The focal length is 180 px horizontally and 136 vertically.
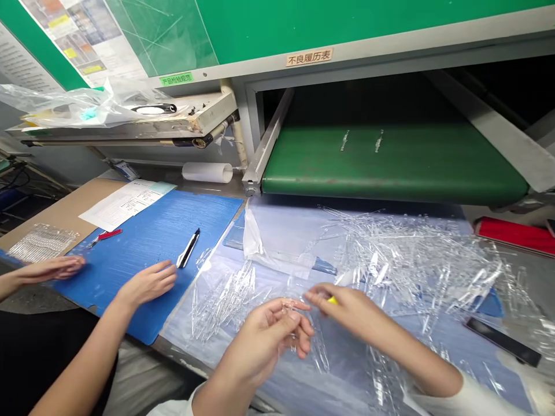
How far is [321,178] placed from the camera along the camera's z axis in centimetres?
42.9

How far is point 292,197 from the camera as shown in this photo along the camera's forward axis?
56.3 cm

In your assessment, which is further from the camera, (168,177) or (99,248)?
(168,177)

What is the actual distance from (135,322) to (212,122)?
0.567m

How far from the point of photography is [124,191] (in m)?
0.610

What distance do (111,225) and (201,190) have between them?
34.0 centimetres

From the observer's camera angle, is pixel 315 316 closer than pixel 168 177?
Yes

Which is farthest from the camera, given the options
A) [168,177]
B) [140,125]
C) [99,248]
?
[168,177]

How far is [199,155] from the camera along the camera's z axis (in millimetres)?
623

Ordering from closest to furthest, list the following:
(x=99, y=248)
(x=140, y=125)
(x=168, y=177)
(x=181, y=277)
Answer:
(x=140, y=125), (x=181, y=277), (x=99, y=248), (x=168, y=177)

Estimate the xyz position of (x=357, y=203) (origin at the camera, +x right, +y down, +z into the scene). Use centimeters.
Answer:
(20.6, -1.6, 56.2)

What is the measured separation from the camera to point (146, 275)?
300mm

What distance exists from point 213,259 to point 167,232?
190 millimetres

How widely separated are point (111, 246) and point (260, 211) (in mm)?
466

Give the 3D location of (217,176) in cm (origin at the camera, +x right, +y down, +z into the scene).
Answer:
(-20.1, -14.0, 58.7)

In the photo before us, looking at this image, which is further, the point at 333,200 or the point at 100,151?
the point at 100,151

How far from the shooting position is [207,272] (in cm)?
39.4

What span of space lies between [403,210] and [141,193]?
82.2 cm

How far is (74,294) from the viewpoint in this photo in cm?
34.2

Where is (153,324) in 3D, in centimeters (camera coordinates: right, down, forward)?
(-24.5, 31.4, 31.3)

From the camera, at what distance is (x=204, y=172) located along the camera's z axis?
0.588 meters

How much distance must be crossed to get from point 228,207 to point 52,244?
1.975 ft

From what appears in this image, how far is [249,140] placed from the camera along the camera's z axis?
546 mm
